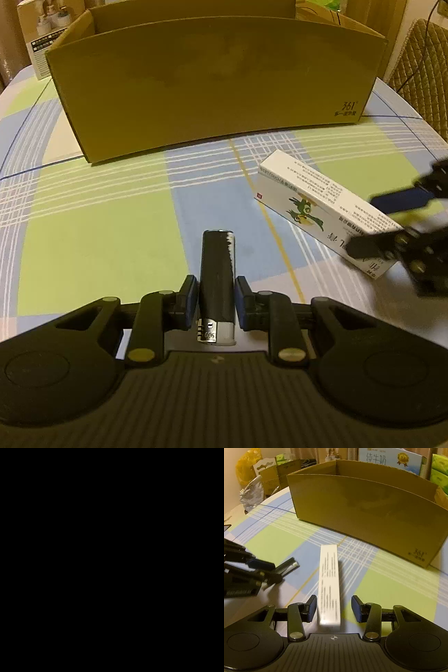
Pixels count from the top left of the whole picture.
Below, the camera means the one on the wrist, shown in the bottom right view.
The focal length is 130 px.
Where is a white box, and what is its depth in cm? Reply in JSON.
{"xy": [329, 585], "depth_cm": 13.9}
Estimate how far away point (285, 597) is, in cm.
19.0
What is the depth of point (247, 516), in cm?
37.0
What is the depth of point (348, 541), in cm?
26.1
